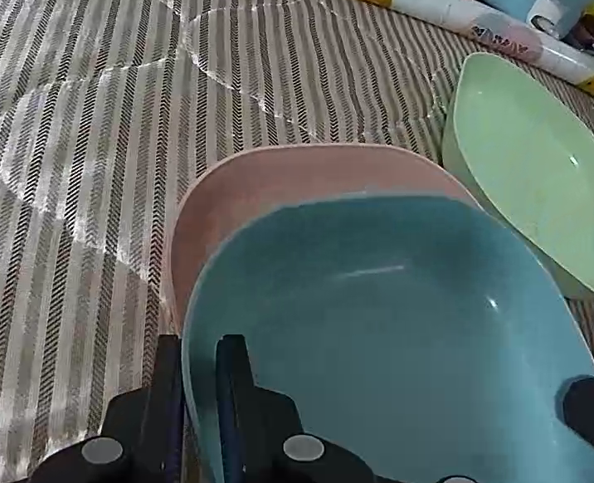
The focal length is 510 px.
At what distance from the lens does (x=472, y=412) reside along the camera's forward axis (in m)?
0.160

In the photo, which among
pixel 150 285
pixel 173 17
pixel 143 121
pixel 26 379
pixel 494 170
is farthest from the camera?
pixel 494 170

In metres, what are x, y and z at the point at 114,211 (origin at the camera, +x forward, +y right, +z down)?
(0.173, -0.065, -0.011)

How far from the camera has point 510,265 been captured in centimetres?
17.7

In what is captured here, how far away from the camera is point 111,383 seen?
0.477 ft

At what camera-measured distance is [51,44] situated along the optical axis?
19.7 cm

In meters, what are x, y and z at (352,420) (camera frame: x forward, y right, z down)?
(0.145, 0.018, 0.053)

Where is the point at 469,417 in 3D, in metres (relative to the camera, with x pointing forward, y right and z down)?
(0.159, 0.060, 0.059)

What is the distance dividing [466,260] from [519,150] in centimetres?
16.0

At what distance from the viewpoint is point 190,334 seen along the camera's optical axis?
117 mm

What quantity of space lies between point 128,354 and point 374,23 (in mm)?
253

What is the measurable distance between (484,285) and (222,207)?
9.9cm

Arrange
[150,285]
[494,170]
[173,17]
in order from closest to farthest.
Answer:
[150,285]
[173,17]
[494,170]

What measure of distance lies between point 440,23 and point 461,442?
0.921ft

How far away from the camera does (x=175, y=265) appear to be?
0.143 metres

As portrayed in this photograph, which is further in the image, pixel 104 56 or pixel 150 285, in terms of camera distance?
pixel 104 56

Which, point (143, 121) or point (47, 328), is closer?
point (47, 328)

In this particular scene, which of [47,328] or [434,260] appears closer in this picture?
[47,328]

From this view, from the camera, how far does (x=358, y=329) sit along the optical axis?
0.520 feet

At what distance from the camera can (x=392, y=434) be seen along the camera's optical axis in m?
0.148

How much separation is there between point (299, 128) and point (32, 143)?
0.385ft

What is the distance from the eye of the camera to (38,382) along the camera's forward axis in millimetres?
136

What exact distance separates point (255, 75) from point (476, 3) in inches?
8.14
